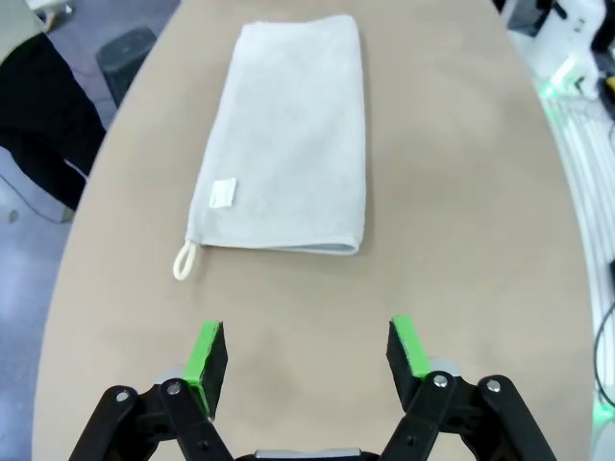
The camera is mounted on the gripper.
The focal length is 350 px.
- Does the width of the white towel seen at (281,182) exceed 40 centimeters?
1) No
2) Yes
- 1) No
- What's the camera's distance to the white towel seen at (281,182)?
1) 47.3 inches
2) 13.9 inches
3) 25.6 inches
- 2) 13.9 inches
